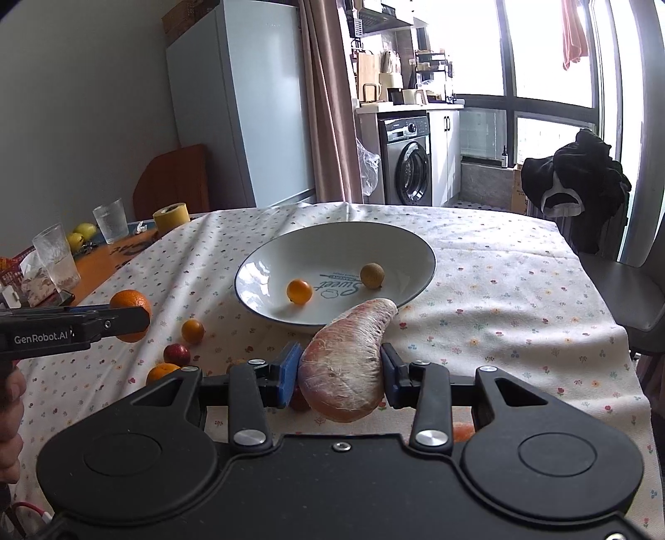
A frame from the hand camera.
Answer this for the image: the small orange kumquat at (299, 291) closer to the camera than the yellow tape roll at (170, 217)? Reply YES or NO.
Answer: YES.
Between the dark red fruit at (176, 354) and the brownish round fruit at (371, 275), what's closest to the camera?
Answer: Closer: the dark red fruit
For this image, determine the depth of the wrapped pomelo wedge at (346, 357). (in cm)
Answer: The camera is 12.0 cm from the wrapped pomelo wedge at (346, 357).
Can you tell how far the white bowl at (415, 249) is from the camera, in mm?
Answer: The camera is 338 mm from the white bowl at (415, 249).
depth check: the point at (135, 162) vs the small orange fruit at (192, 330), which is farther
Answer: That would be the point at (135, 162).
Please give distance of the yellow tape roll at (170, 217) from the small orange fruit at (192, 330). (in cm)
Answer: I get 41.4 cm.
